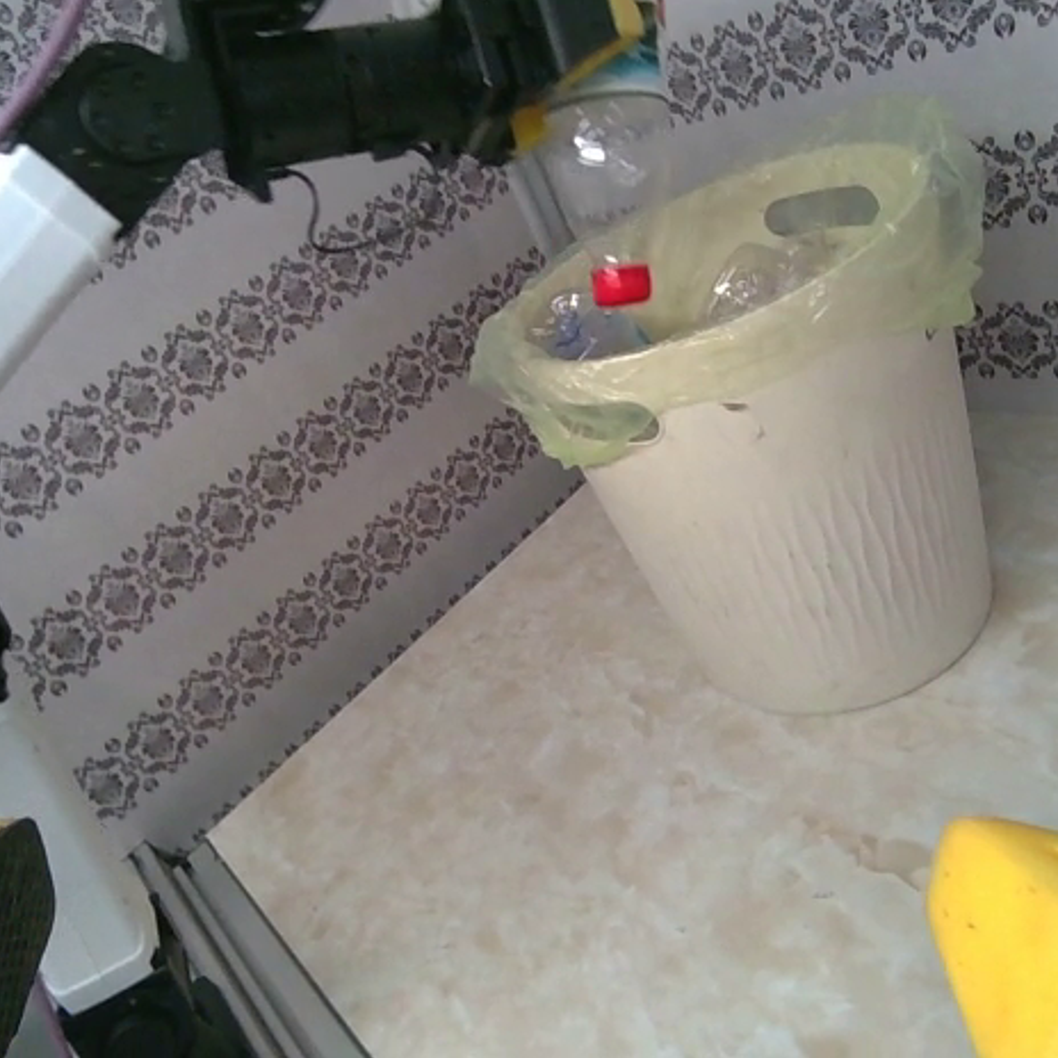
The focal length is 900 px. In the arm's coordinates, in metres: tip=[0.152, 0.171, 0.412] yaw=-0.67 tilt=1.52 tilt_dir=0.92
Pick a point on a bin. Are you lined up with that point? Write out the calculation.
Bin: pixel (774, 457)
Where the gripper would land, going straight down: below the picture
Error right in the picture ~ 0.086 m
Error up in the picture ~ 0.370 m
Picture right, in the arm's axes = (cos(yaw), sin(yaw)) = (cos(-0.67), sin(-0.67)) = (0.784, -0.621)
Picture up, in the arm's axes = (-sin(yaw), cos(yaw)) = (0.621, 0.784)
Move = error right * picture right + error up * picture up = 0.086 * (0.784, -0.621) + 0.370 * (0.621, 0.784) = (0.297, 0.237) m
New position = tip + move = (0.152, 0.171) + (0.297, 0.237) = (0.449, 0.408) m
Length of the move = sqrt(0.297**2 + 0.237**2) = 0.380 m
Lined up (within 0.02 m)? 0.380 >= 0.02, so no
